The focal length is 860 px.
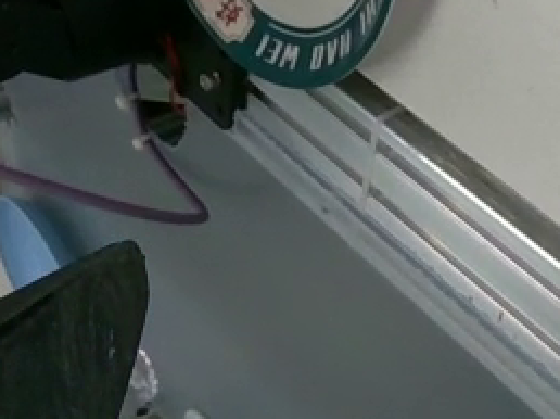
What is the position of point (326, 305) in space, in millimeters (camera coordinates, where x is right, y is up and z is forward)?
(30, -59, 533)

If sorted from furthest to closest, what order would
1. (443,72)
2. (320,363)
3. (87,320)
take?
1. (320,363)
2. (443,72)
3. (87,320)

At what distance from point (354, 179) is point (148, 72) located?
20.0 centimetres

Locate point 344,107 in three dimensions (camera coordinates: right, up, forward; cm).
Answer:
(3.3, 5.2, 43.6)

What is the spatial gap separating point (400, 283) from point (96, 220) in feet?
1.373

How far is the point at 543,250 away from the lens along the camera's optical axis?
0.361 metres

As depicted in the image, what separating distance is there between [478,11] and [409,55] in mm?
51

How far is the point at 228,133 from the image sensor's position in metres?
0.541

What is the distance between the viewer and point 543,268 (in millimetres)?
365

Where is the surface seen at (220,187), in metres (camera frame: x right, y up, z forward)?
(-0.038, 0.015, 0.583)

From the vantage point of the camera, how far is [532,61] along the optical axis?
326 millimetres

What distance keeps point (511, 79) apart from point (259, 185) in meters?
0.231

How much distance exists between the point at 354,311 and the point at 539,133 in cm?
20.3

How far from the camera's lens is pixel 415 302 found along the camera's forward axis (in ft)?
1.482

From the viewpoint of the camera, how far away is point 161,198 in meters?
0.670

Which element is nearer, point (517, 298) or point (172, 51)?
point (517, 298)

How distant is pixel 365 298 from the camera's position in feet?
1.622

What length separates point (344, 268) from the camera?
1.638 ft

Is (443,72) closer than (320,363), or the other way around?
(443,72)

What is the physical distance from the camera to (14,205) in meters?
0.904

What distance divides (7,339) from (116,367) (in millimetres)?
37

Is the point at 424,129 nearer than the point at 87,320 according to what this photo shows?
No

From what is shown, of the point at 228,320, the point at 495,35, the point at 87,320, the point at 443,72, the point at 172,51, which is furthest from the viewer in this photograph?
the point at 228,320
